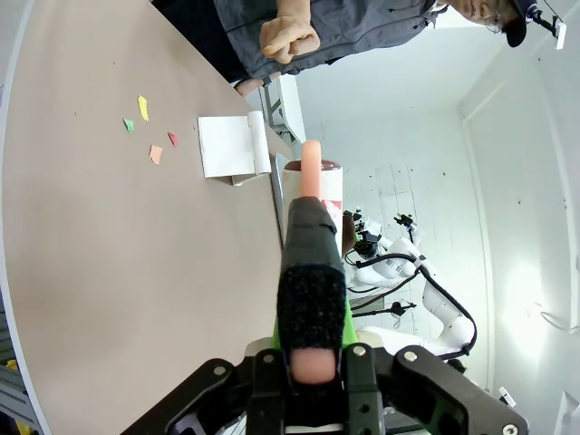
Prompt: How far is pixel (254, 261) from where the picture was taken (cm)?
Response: Looks like 68.4 centimetres.

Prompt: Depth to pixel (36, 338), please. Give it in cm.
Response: The camera is 17.3 centimetres from pixel (36, 338).

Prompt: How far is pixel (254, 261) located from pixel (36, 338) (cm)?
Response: Straight line: 52.0 centimetres.

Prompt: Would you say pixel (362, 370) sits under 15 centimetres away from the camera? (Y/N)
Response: Y

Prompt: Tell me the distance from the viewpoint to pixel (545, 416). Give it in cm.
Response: About 209.1 centimetres from the camera.

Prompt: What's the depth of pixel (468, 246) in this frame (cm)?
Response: About 376.8 centimetres.

